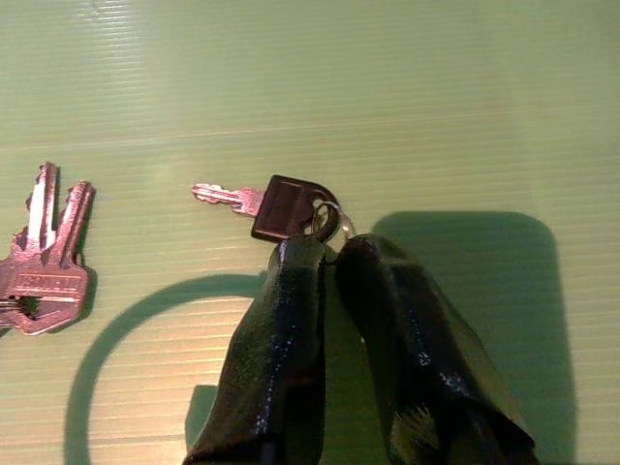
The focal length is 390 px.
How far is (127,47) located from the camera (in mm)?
143

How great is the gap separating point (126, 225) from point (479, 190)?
0.106 metres

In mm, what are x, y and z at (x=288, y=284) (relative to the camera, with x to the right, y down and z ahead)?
(-5, 11, 79)

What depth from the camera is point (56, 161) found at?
0.413ft

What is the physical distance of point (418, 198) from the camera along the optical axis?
0.115 meters

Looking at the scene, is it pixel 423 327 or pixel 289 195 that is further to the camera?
pixel 289 195

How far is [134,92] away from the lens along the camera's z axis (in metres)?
0.135

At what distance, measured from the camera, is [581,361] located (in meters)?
0.098

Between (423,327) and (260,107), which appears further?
(260,107)

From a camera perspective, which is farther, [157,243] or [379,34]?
[379,34]

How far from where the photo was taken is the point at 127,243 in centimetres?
11.4

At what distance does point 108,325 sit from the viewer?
0.349 feet

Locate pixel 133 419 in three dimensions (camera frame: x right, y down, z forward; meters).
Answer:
(-0.045, 0.047, 0.098)

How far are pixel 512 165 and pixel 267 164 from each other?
7.5 centimetres

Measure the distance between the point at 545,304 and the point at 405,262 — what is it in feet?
0.150

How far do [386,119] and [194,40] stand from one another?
0.078 m

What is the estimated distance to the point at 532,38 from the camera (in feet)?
0.443
